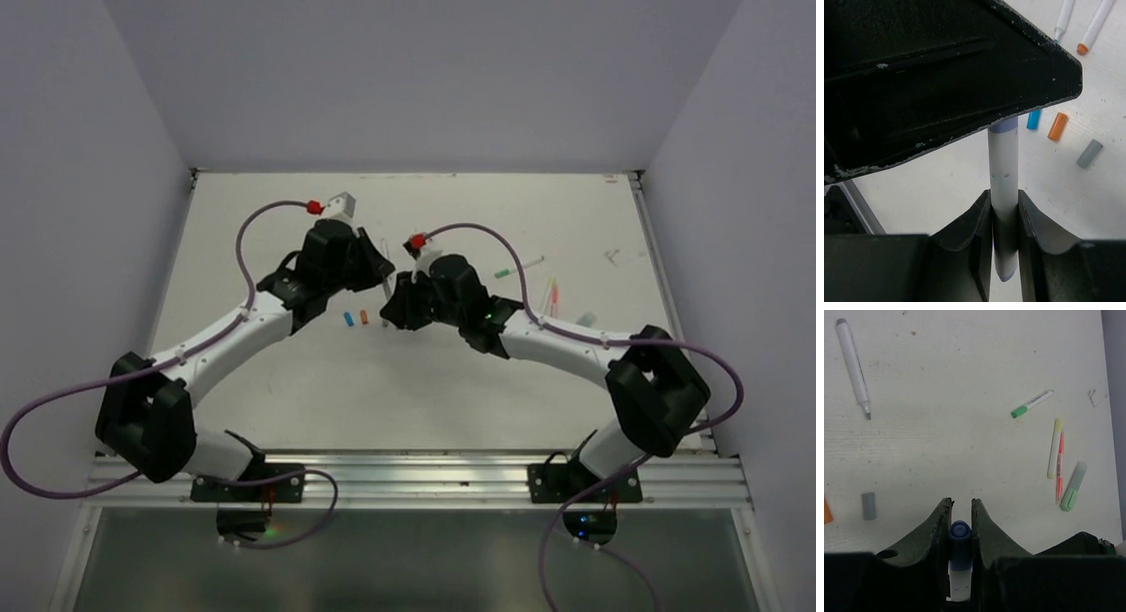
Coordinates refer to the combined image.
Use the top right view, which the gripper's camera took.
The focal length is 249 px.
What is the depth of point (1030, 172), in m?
0.286
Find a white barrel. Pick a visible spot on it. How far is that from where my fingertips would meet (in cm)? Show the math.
Where the fingertips would meet: at (1004, 184), depth ≈ 14.9 cm
White barrel: at (1003, 167), depth ≈ 10.4 cm
Forward = object depth − fingertip depth = 10.4 − 14.9 = -4.5 cm
Right of the fingertips ≈ 0.0 cm
Down from the fingertips ≈ -1.3 cm
Distance = √(forward² + right² + down²) = √((-4.5)² + 0.0² + (-1.3)²) = 4.7 cm
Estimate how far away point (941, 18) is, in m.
0.063
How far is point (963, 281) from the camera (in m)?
0.065
